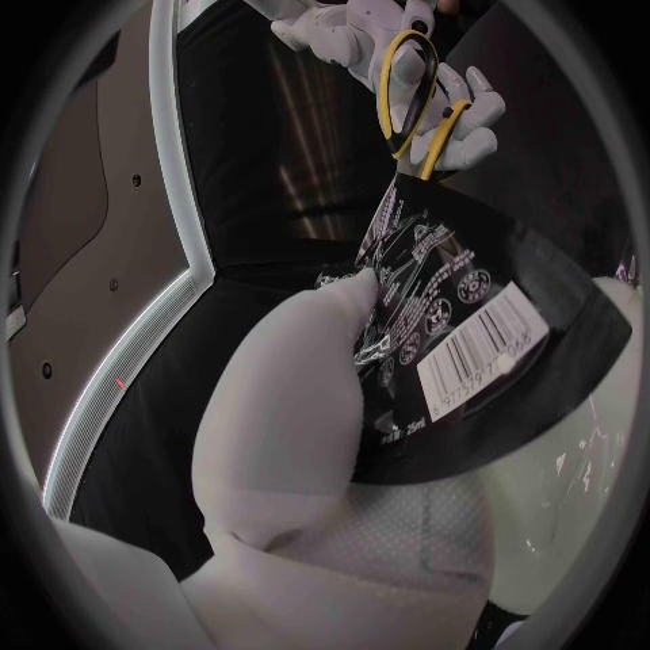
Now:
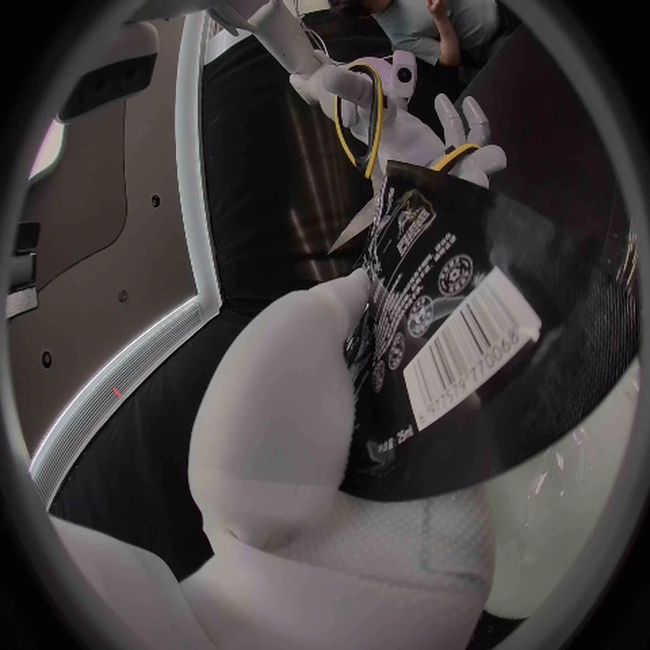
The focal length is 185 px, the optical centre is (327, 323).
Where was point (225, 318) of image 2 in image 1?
[220, 288]
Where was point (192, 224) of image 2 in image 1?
[178, 196]
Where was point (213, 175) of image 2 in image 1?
[195, 142]
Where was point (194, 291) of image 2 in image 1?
[185, 265]
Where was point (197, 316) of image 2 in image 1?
[191, 289]
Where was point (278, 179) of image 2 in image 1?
[264, 136]
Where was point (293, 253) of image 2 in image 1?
[284, 212]
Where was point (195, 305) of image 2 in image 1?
[188, 279]
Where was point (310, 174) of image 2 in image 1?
[299, 126]
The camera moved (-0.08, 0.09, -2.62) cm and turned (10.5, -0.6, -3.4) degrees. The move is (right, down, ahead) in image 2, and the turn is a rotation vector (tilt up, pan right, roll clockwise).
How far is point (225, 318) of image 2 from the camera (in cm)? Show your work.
Same point in image 1: (220, 288)
Lens distortion: too large to triangulate
Depth by eye ≈ 142.9 cm
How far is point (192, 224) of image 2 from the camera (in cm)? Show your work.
Same point in image 1: (178, 196)
Lens distortion: too large to triangulate
Depth by eye ≈ 111.2 cm
